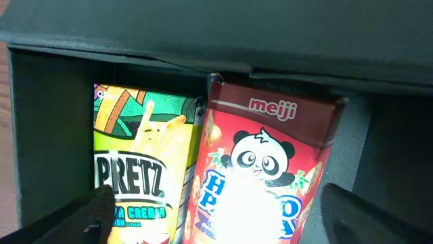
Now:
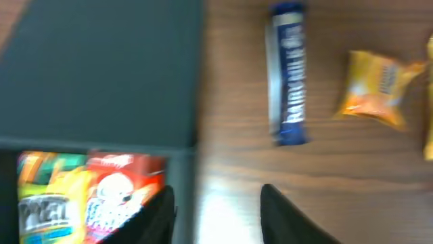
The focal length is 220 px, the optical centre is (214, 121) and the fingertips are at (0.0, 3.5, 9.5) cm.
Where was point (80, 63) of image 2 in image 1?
out of view
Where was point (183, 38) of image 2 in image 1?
out of view
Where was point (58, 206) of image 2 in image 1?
[147, 173]
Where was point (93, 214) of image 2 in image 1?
[214, 195]
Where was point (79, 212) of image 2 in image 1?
[179, 187]
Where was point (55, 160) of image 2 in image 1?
[143, 102]
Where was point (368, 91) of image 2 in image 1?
out of view
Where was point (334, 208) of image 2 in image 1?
out of view
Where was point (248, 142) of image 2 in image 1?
out of view
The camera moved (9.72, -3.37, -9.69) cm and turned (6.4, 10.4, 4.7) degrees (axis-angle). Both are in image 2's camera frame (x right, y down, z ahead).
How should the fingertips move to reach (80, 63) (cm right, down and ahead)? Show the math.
Match in image 1: out of view, so can't triangulate
Depth by eye ≈ 21.3 cm
Right of the camera = (x - centre x) · depth / focal length = (80 - 214) · 21.3 / 220 = -13.0 cm
Down from the camera = (y - centre y) · depth / focal length = (63 - 121) · 21.3 / 220 = -5.6 cm
From the fingertips = (right, down, depth) - fingertips = (-13.0, -5.6, 21.3) - (0.0, 3.5, 9.5) = (-13.0, -9.1, 11.8) cm
Is that point where the fingertips would close? no
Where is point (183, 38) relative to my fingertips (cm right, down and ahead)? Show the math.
Match in image 1: out of view, so can't triangulate
Depth by eye ≈ 21.9 cm
Right of the camera = (x - centre x) · depth / focal length = (183 - 214) · 21.9 / 220 = -3.1 cm
Down from the camera = (y - centre y) · depth / focal length = (38 - 121) · 21.9 / 220 = -8.3 cm
From the fingertips = (right, down, depth) - fingertips = (-3.1, -8.3, 21.9) - (0.0, 3.5, 9.5) = (-3.1, -11.8, 12.4) cm
Is that point where the fingertips would close? no
